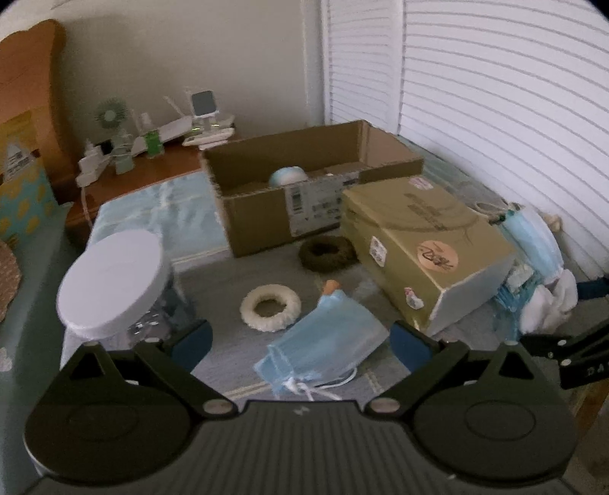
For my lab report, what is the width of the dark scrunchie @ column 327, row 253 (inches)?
Approximately 1.9 inches.
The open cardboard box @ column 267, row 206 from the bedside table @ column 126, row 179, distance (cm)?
Roughly 53.7 centimetres in a straight line.
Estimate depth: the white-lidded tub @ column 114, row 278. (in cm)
It's about 16.1 centimetres away.
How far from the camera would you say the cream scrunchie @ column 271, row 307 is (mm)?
Its depth is about 223 millimetres.
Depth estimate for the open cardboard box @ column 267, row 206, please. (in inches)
About 9.4 inches from the camera.
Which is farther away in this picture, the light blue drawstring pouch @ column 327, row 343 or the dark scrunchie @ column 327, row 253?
the dark scrunchie
